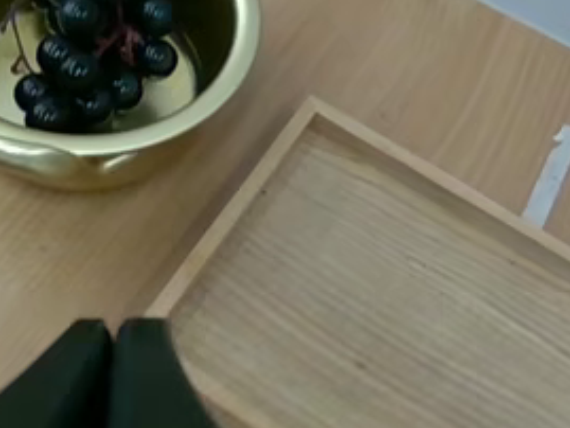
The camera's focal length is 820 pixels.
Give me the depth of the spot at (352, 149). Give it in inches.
Roughly 17 in from the viewpoint.
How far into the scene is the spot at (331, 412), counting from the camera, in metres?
I'd say 0.36 m.
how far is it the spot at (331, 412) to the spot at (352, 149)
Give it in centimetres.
roughly 13 cm
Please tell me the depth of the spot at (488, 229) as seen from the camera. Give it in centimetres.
The spot at (488, 229) sits about 42 cm away.
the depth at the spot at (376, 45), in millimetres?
The depth is 478 mm.
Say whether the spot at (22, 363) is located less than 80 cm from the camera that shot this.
yes
